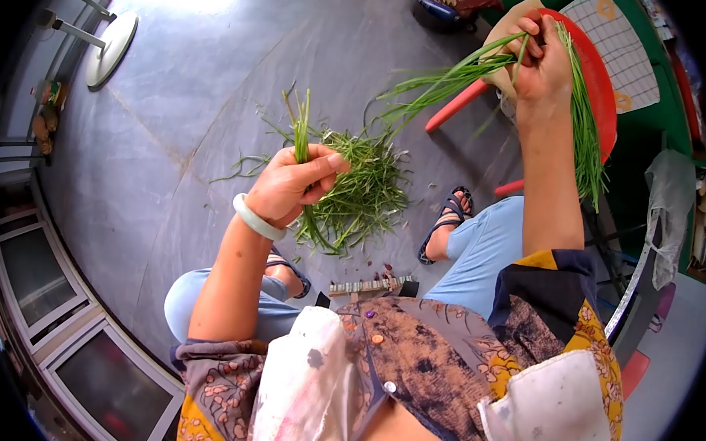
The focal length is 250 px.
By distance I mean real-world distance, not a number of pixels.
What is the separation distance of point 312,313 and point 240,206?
0.139 m

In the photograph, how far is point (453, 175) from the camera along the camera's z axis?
0.717m

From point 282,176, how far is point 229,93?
0.597 m

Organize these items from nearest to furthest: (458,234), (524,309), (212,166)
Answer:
(524,309) < (458,234) < (212,166)

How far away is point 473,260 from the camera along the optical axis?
0.360 metres

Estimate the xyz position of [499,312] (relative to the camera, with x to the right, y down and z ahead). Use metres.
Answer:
(0.190, 0.120, 0.261)

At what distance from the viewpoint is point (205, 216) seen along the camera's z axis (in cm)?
68.2

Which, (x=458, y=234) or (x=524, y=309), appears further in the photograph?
(x=458, y=234)

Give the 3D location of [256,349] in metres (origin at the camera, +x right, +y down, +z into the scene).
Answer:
(-0.119, 0.160, 0.257)

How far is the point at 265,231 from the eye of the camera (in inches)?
10.28

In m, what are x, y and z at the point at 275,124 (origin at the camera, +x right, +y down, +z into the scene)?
(-0.226, -0.280, 0.653)

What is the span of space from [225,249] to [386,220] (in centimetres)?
53.4

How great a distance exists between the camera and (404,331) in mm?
243

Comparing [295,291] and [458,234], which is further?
[295,291]

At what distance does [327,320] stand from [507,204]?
0.318 m

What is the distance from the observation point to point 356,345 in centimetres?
24.2

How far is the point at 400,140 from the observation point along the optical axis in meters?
0.701

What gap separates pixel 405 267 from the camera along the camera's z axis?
76.1cm

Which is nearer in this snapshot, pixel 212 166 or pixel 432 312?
pixel 432 312

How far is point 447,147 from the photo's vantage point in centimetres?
69.8

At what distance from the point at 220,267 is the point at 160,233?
0.678 metres

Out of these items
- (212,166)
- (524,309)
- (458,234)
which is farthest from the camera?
(212,166)

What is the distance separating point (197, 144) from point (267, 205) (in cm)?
61.1
